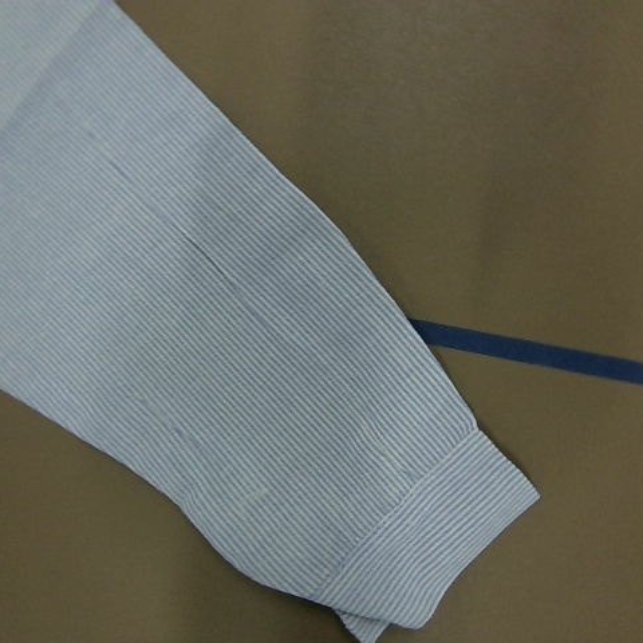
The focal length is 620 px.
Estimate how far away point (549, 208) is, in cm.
26.9
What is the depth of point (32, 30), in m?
0.286
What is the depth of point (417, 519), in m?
0.273
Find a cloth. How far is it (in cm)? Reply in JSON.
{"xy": [85, 235], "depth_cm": 28.7}
